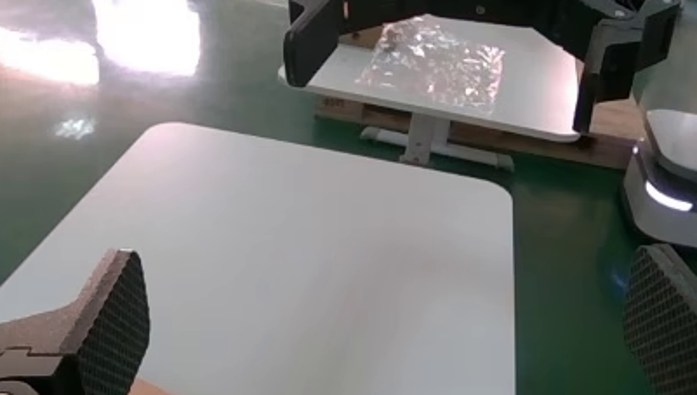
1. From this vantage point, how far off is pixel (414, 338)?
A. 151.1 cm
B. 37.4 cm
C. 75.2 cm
C.
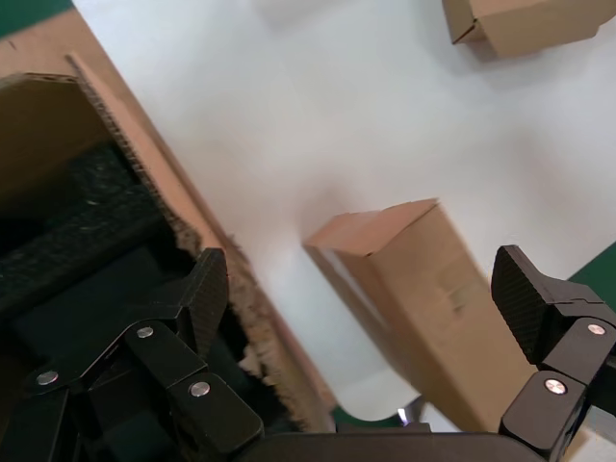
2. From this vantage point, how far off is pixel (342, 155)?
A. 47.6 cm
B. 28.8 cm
A.
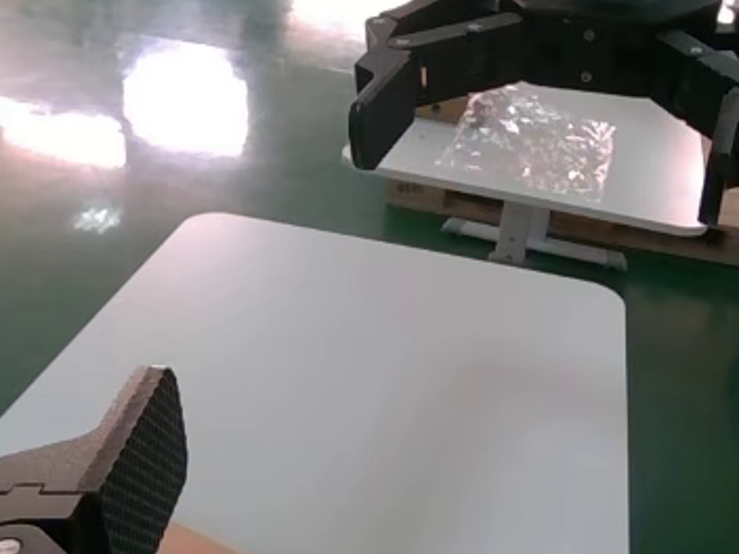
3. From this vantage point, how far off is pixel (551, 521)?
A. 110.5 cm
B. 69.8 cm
B.
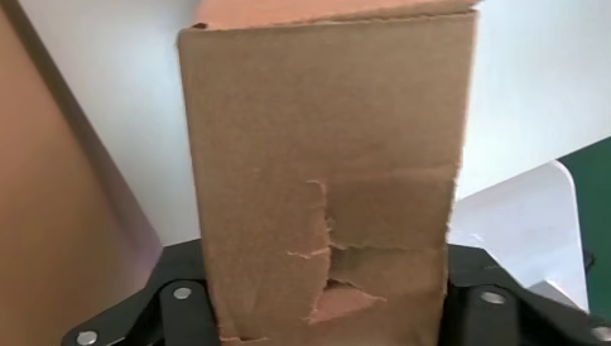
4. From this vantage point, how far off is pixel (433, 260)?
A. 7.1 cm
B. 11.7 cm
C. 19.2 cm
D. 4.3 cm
B.
